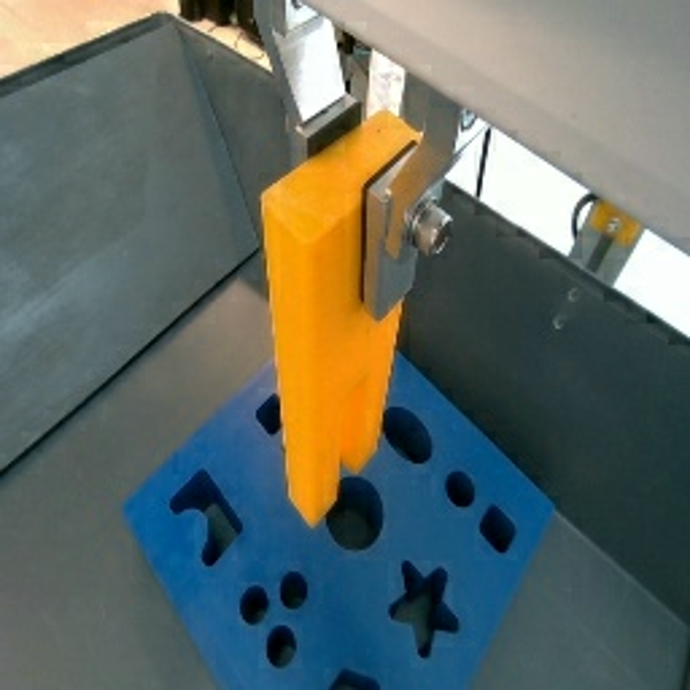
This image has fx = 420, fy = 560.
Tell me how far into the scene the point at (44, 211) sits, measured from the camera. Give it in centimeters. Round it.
That's 38 centimeters.

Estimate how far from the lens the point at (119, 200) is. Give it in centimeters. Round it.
Roughly 42 centimeters.

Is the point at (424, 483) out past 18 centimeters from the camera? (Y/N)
Y.

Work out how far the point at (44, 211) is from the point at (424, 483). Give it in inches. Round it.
15 inches

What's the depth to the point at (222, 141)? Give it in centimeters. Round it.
It's about 48 centimeters away.

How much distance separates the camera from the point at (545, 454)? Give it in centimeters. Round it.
Somewhere near 36 centimeters.

